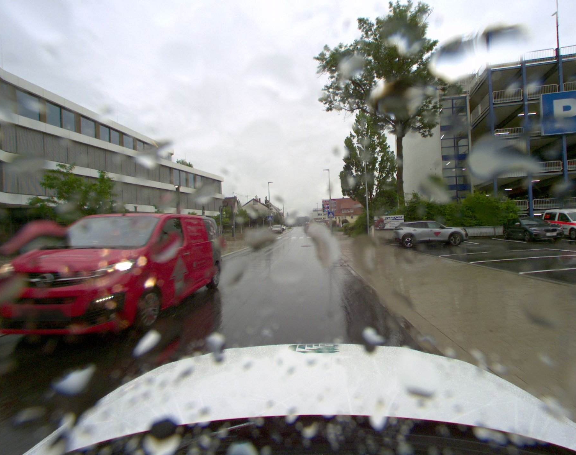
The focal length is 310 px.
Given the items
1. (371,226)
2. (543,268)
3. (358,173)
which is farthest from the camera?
(358,173)

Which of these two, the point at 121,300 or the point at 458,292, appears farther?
the point at 458,292

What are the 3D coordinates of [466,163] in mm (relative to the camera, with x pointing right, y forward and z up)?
(19078, 31871, 6724)

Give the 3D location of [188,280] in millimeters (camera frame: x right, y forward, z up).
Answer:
(-1935, 6236, -1022)

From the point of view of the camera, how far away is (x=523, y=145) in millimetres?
24283

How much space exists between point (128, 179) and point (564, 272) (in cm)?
5239

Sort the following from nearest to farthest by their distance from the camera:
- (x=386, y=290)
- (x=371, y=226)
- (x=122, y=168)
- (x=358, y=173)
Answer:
(x=386, y=290), (x=371, y=226), (x=358, y=173), (x=122, y=168)

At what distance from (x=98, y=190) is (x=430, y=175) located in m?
30.4

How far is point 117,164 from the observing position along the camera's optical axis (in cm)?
4722

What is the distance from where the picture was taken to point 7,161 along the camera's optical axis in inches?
1343

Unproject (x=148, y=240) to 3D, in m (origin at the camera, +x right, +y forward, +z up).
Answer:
(-2.17, 5.02, -0.20)

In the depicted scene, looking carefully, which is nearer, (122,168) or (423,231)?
(423,231)

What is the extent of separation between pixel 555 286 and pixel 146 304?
7.78 meters

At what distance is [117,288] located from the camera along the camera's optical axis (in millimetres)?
4572

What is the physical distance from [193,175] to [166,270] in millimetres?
63754

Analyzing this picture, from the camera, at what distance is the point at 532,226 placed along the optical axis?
16.9 m

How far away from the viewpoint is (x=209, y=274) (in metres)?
7.45

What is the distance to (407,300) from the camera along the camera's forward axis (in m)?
6.09

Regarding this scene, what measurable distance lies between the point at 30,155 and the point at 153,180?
18.8 meters

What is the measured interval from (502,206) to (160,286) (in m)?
24.3

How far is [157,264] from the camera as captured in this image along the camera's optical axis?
5.09 metres

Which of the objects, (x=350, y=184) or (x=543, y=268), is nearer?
(x=543, y=268)

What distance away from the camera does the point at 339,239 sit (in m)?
31.2
